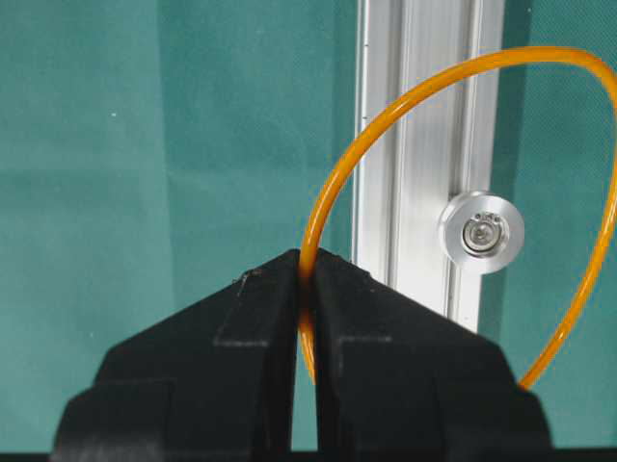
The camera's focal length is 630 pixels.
Okay, how far behind pixel [456, 358] does pixel [109, 225] sit?
A. 0.230m
B. 0.491m
-> A.
Which of pixel [149, 49] and pixel [567, 430] is at the greater distance from the camera?
A. pixel [149, 49]
B. pixel [567, 430]
-> B.
Is it the case that pixel [603, 164] lies farther from the camera than pixel [499, 251]?
A. No
B. Yes
-> B.
Calculate the distance from pixel [567, 430] to pixel [499, 251].
A. 0.366m
B. 0.177m
C. 0.086m
-> B.
camera to pixel [173, 35] distance pls
A. 0.628m
B. 0.286m
-> B.
